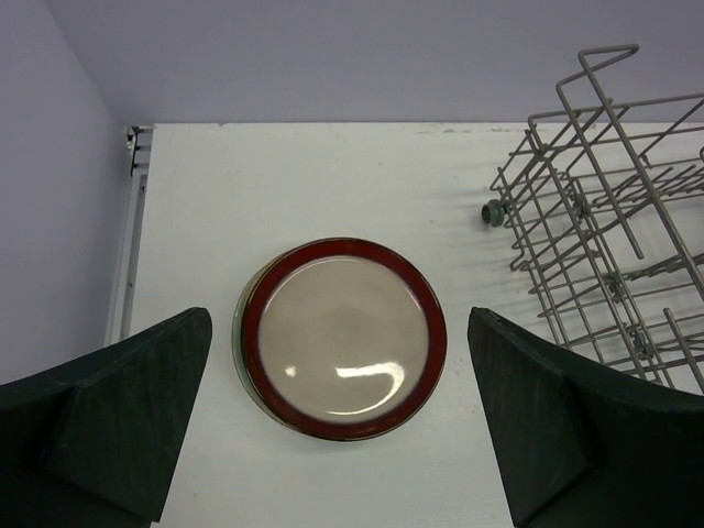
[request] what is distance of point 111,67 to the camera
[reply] Around 50 centimeters.
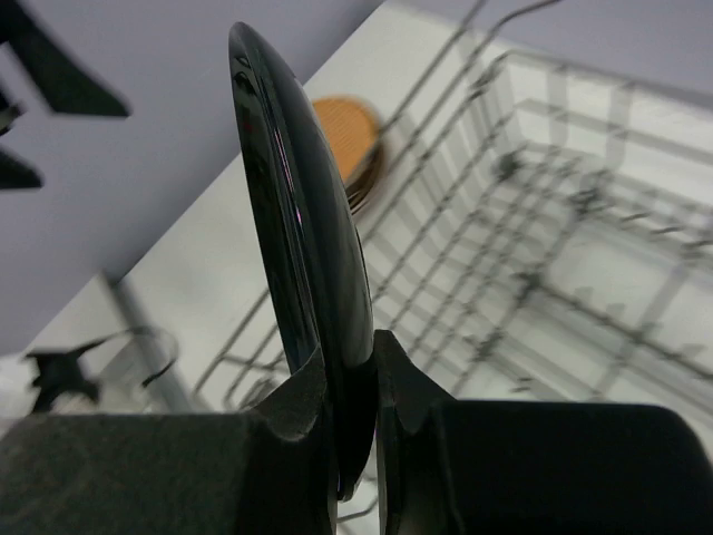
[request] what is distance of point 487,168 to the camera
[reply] Around 57 centimeters.
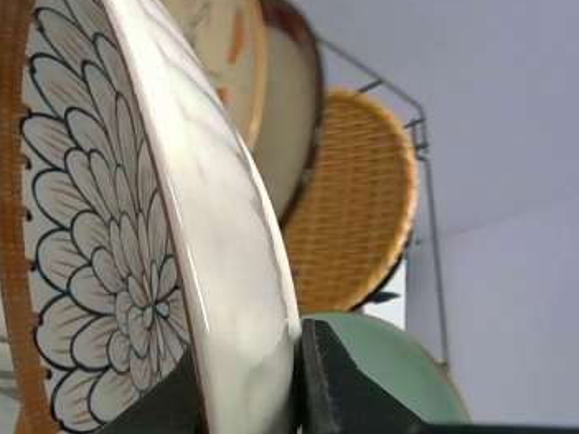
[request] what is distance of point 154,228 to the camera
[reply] Around 18 centimeters.
